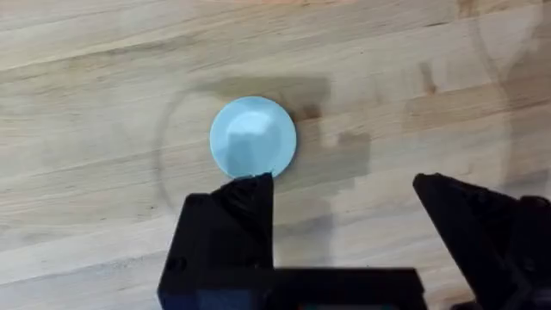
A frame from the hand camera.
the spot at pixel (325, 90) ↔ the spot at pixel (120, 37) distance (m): 0.27
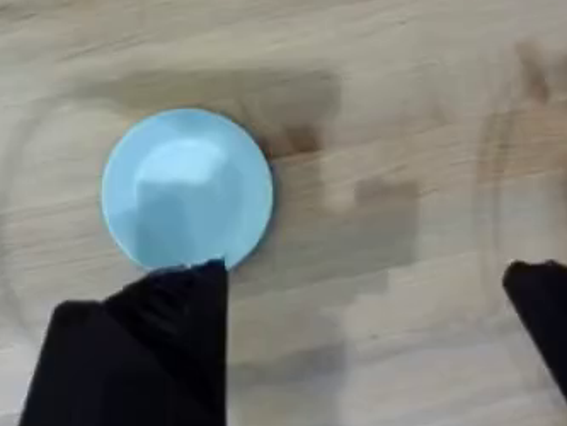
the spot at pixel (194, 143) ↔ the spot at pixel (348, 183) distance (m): 0.11
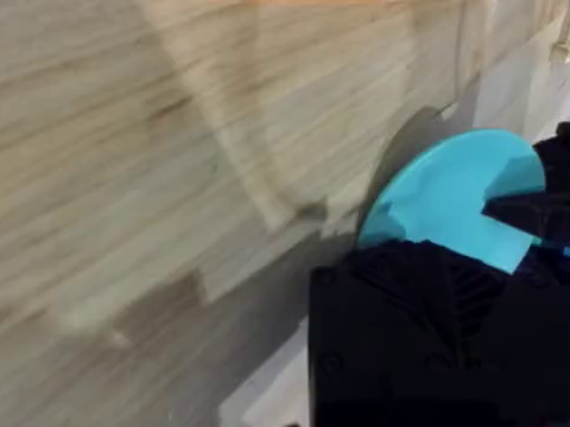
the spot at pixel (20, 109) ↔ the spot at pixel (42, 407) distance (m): 0.06
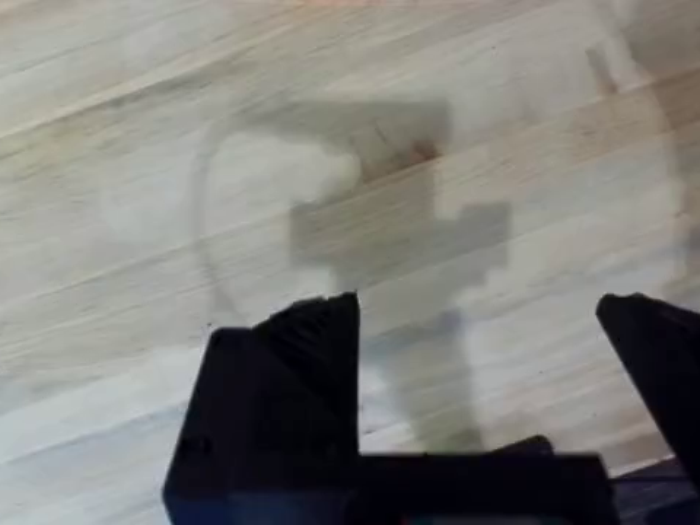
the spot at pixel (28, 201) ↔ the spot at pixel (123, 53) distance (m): 0.15
